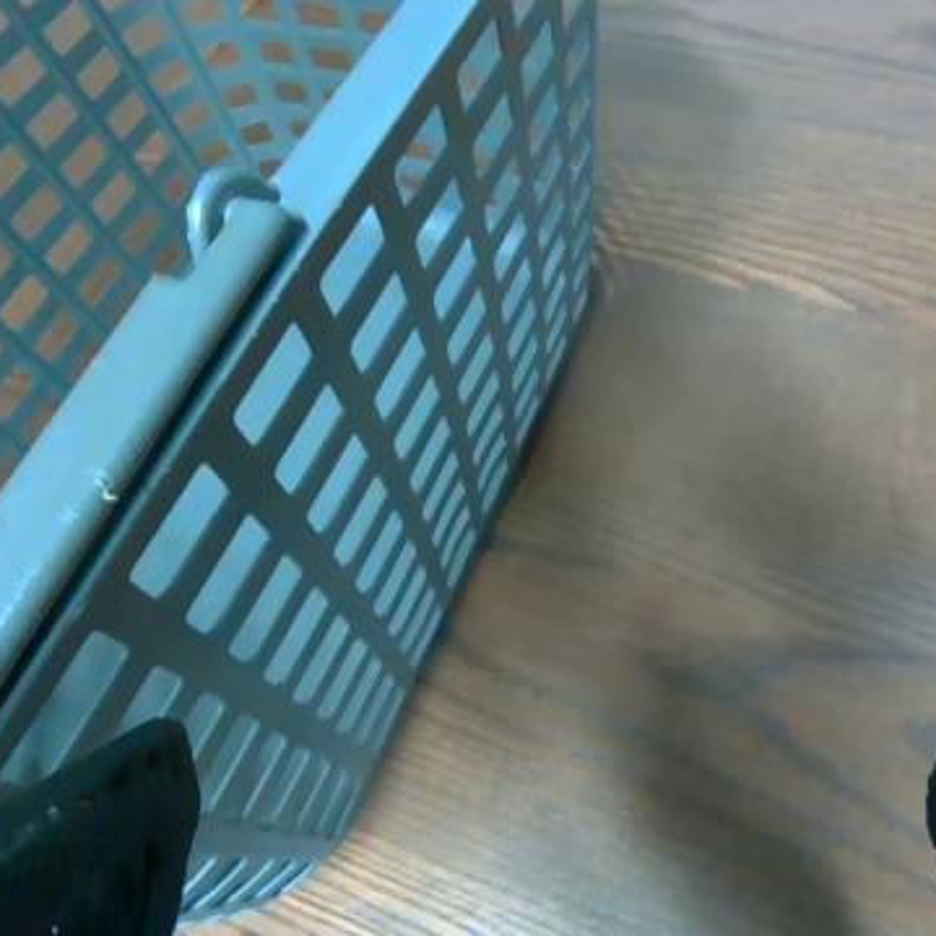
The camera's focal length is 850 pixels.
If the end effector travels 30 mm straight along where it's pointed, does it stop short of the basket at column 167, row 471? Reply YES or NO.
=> YES
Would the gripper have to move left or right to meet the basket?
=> Horizontally, the basket is offset from the gripper to the left.
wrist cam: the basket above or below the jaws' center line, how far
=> The up/down move of the end effector in its own frame that lines it up with the basket is 16 mm up.
